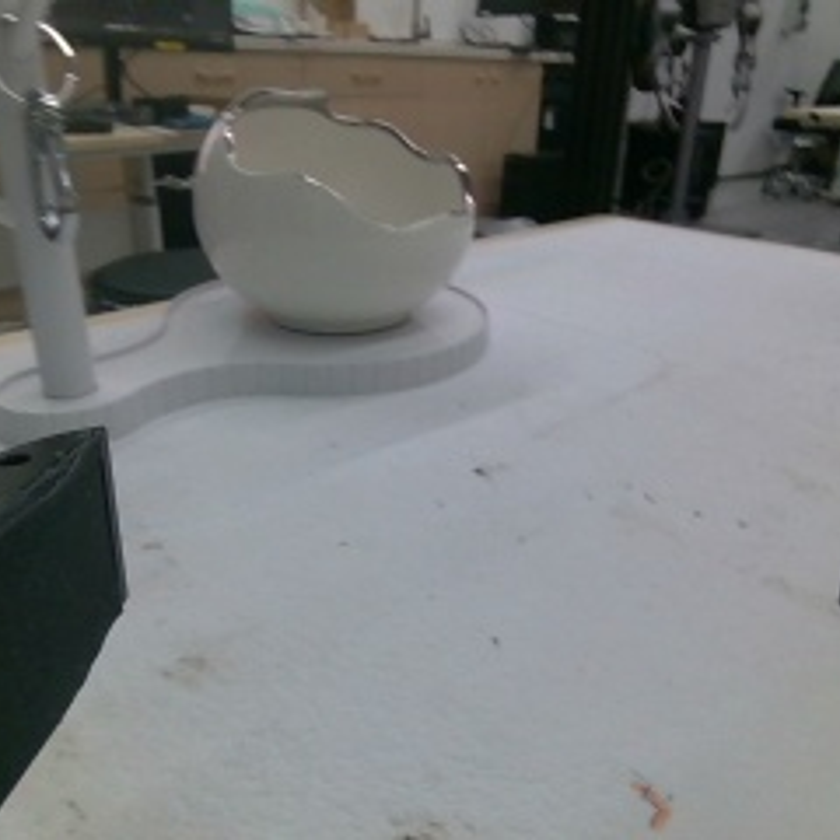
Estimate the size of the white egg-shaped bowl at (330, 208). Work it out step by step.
True size ≈ 12.3 cm
Edges: (200, 157), (445, 279)
Size in pixels = sqrt((445 - 200)^2 + (279 - 157)^2) = 274 px
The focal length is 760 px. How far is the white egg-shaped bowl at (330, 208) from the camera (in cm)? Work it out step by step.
Distance from the camera = focal length * true size / size in pixels = 760 * 12.3 / 274 = 34.1 cm
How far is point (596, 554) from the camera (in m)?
0.231
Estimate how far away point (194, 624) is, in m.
0.197
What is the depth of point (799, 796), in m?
0.154
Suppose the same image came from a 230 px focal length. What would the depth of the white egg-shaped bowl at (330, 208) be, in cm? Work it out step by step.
Distance from the camera = focal length * true size / size in pixels = 230 * 12.3 / 274 = 10.3 cm
